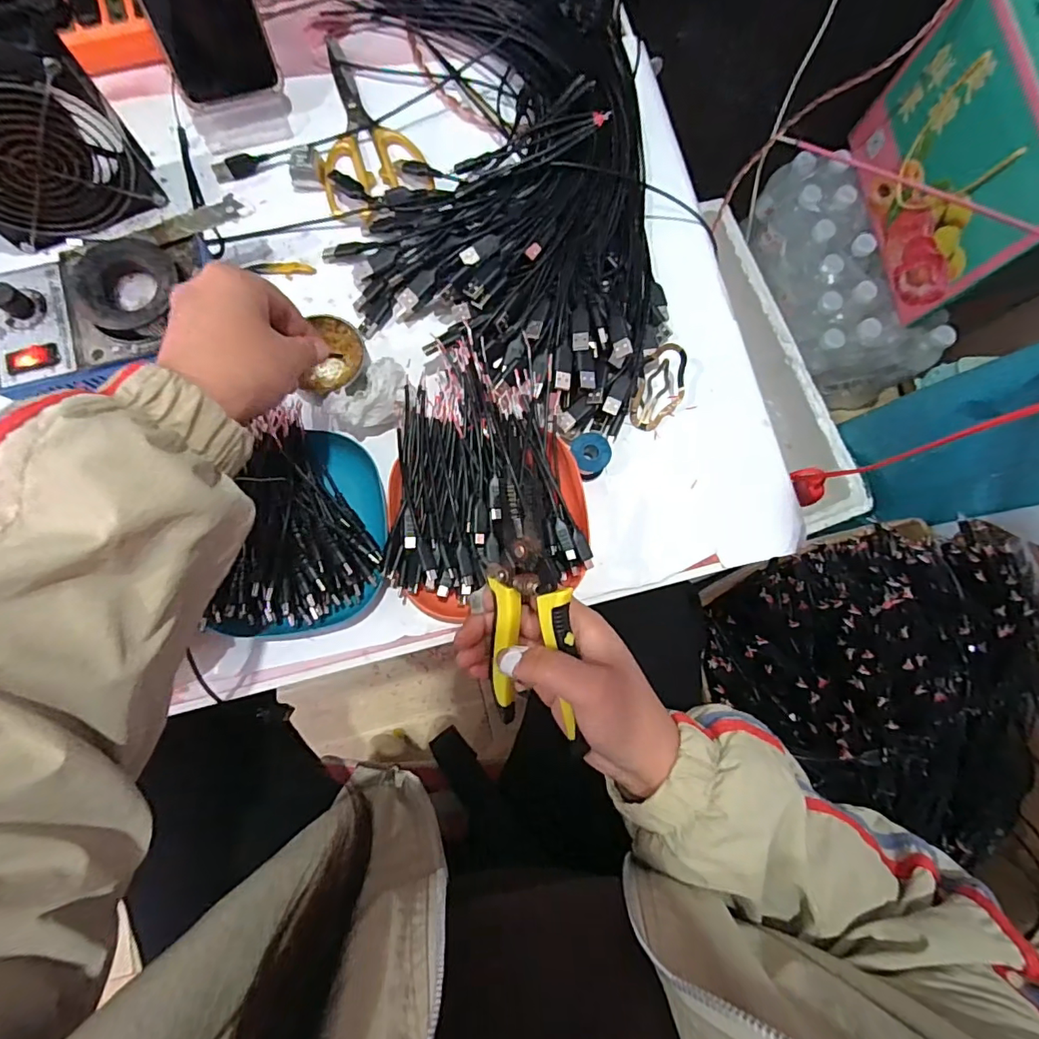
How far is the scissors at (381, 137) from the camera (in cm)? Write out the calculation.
Edges: (335, 41), (335, 217)
Real size parallel to the image plane ≈ 15.0 cm
Size in pixels = 217 - 41 = 176 px
Focal length ≈ 530 px
Depth = focal length · real size / size in pixels = 530 · 15.0 / 176 = 45.2 cm
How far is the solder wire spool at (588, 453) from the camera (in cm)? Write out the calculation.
Edges: (580, 433), (598, 477)
Real size parallel to the image plane ≈ 3.6 cm
Size in pixels = √((598 - 580)² + (477 - 433)²) = 48 px
Depth = focal length · real size / size in pixels = 530 · 3.6 / 48 = 39.8 cm
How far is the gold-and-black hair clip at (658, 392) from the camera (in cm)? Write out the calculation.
Edges: (676, 343), (647, 432)
Real size parallel to the image plane ≈ 7.3 cm
Size in pixels = √((676 - 647)² + (432 - 343)²) = 94 px
Depth = focal length · real size / size in pixels = 530 · 7.3 / 94 = 41.2 cm
